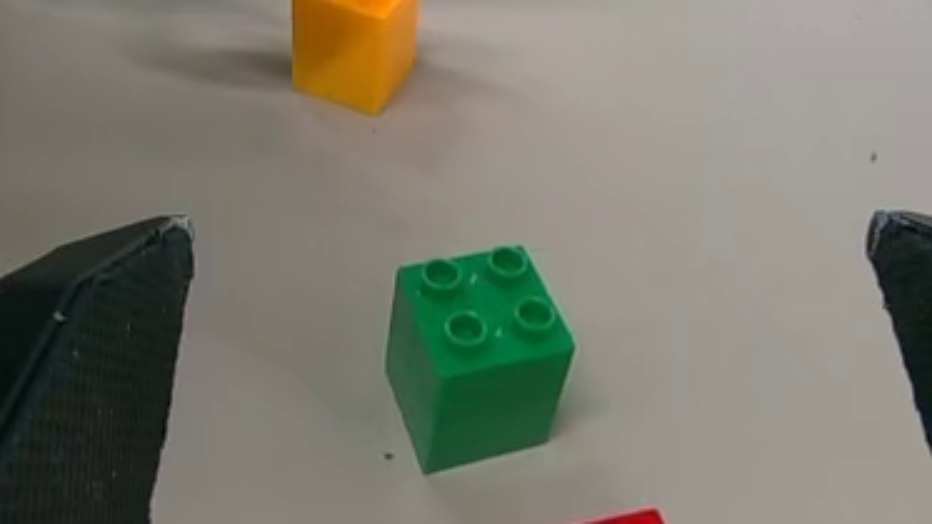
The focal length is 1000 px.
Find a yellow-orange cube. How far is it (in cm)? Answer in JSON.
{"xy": [356, 8], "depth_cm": 27.7}
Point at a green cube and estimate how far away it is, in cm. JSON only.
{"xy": [483, 345], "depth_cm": 19.6}
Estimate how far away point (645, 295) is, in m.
0.255
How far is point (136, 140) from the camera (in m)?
0.278
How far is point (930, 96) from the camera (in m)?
0.343
